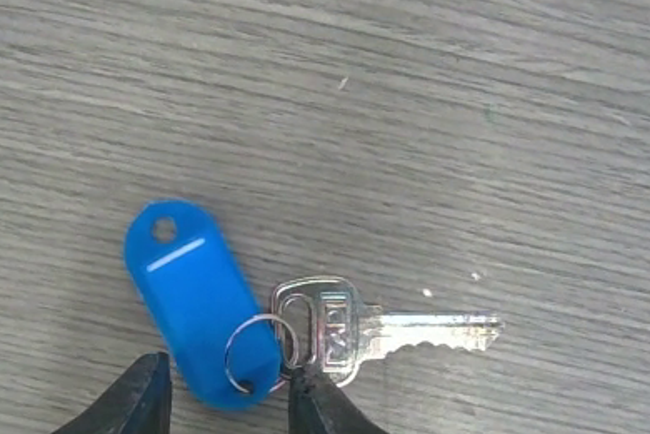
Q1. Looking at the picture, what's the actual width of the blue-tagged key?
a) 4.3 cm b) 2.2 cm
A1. b

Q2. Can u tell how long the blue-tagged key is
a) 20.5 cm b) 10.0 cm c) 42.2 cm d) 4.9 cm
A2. d

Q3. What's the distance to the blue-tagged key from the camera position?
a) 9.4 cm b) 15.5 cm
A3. b

